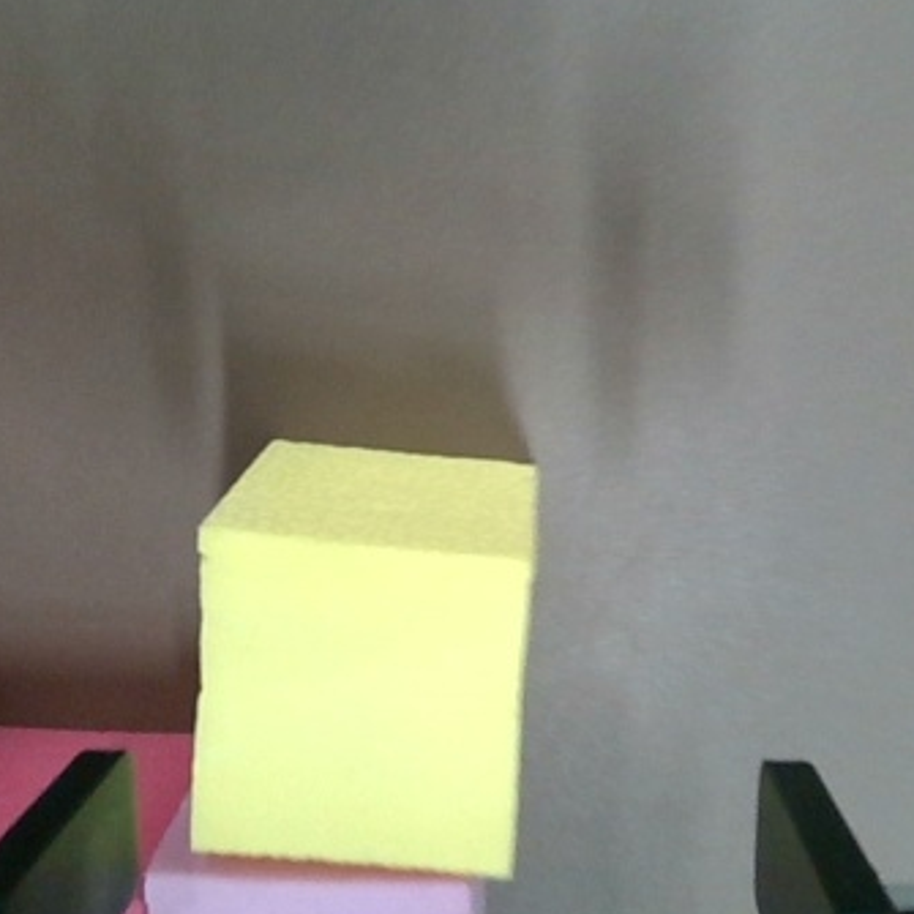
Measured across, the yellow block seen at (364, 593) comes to 5 cm.
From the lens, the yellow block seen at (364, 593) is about 16 cm away.
